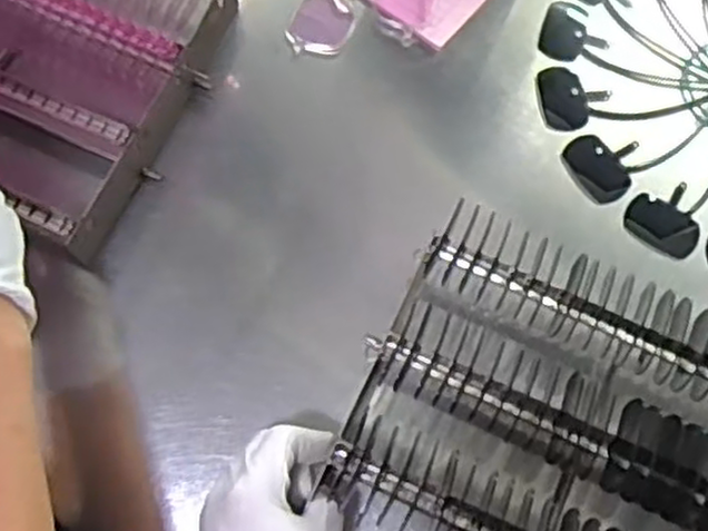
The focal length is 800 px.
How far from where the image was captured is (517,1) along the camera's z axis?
2.248ft

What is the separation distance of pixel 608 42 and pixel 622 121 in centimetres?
7.8

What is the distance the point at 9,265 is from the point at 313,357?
1.177 metres

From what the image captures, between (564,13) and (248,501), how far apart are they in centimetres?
47.6

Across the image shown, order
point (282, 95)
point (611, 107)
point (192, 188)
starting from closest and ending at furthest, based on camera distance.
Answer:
1. point (611, 107)
2. point (282, 95)
3. point (192, 188)

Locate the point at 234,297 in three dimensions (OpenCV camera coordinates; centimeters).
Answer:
(-21.2, 5.1, 146.6)

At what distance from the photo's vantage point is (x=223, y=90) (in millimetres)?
666

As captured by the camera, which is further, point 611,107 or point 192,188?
point 192,188

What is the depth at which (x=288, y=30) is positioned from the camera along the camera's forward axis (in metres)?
0.663

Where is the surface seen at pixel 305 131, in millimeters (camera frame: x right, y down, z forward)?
(-98, -279, 1632)

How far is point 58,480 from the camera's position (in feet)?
2.117

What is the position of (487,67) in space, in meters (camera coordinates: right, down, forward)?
(0.114, -0.170, 0.663)

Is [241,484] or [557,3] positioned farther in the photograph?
[557,3]

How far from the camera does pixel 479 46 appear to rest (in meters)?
0.669

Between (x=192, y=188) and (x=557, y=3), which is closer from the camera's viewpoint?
(x=557, y=3)

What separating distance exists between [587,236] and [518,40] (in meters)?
0.181

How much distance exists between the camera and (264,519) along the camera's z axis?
477 mm

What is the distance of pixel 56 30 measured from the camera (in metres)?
0.585

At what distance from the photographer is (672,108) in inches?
25.95

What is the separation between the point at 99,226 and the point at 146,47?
0.448ft

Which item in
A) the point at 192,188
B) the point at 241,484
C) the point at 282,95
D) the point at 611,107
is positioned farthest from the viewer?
the point at 192,188

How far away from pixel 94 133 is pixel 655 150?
1.449 feet

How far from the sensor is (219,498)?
0.500m
